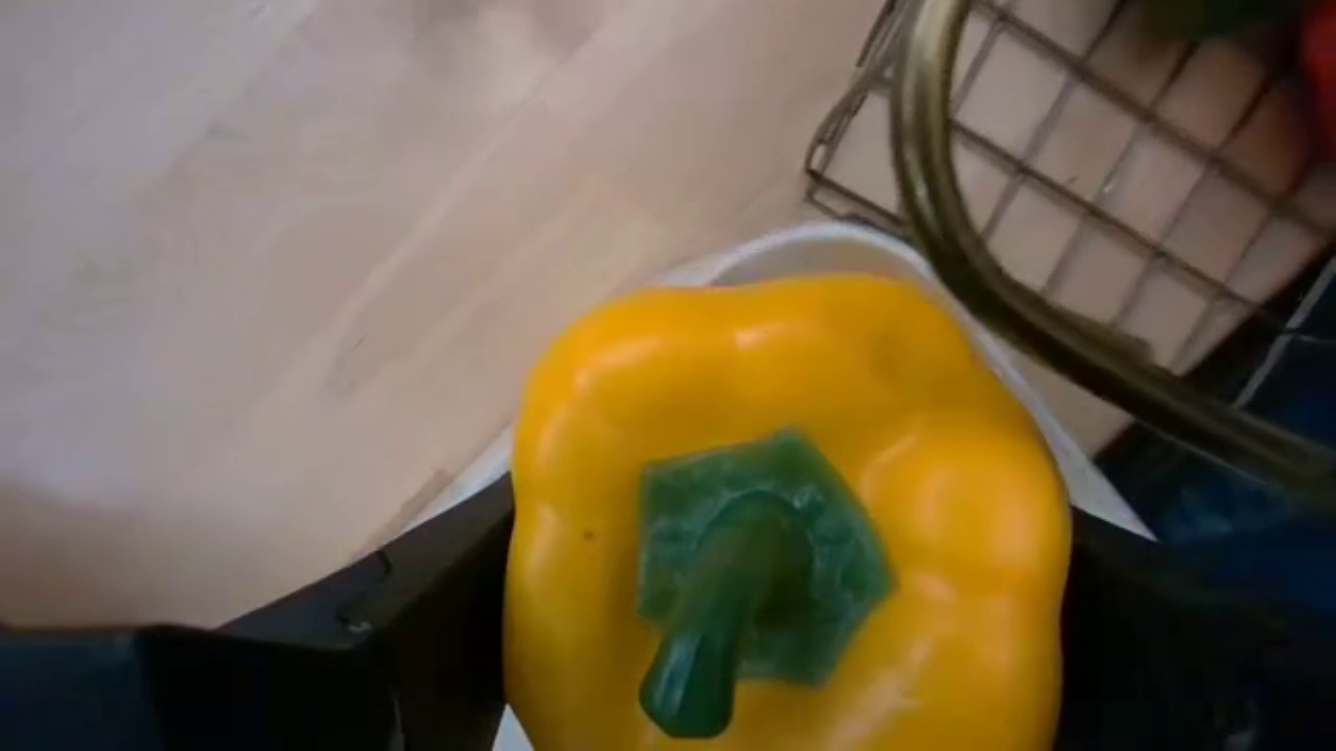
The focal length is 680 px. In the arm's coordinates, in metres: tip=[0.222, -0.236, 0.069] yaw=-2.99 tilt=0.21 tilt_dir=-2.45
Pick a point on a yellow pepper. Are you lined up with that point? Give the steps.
Yellow pepper: at (790, 507)
Spot straight below the gripper: (736, 500)
Error right in the image ~ -0.002 m
Error up in the image ~ 0.012 m
Image right, in the arm's axes = (cos(yaw), sin(yaw)) = (cos(-2.99), sin(-2.99)) = (-0.989, -0.151)
Image up, in the arm's axes = (-sin(yaw), cos(yaw)) = (0.151, -0.989)
Move = error right * image right + error up * image up = -0.002 * (-0.989, -0.151) + 0.012 * (0.151, -0.989) = (0.004, -0.012) m
Goal = tip + move = (0.222, -0.236) + (0.004, -0.012) = (0.226, -0.248) m
Length of the move = sqrt(0.004**2 + (-0.012)**2) = 0.013 m
Lined up (within 0.02 m)? 0.013 < 0.02, so yes
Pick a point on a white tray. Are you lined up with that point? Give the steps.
White tray: at (838, 249)
Spot straight below the gripper: (736, 500)
Error right in the image ~ 0.043 m
Error up in the image ~ 0.036 m
Image right, in the arm's axes = (cos(yaw), sin(yaw)) = (cos(-2.99), sin(-2.99)) = (-0.989, -0.151)
Image up, in the arm's axes = (-sin(yaw), cos(yaw)) = (0.151, -0.989)
Move = error right * image right + error up * image up = 0.043 * (-0.989, -0.151) + 0.036 * (0.151, -0.989) = (-0.037, -0.042) m
Goal = tip + move = (0.222, -0.236) + (-0.037, -0.042) = (0.185, -0.278) m
Length of the move = sqrt((-0.037)**2 + (-0.042)**2) = 0.056 m
Lined up (within 0.02 m)? 0.056 >= 0.02, so no
